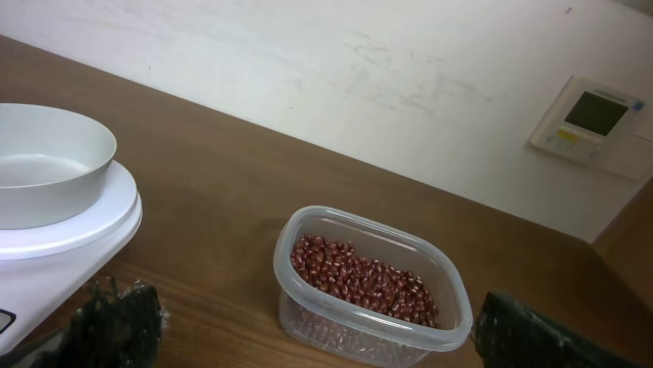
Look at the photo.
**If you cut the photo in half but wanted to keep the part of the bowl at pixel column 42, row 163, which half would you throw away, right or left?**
right

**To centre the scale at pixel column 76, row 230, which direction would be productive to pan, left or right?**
left

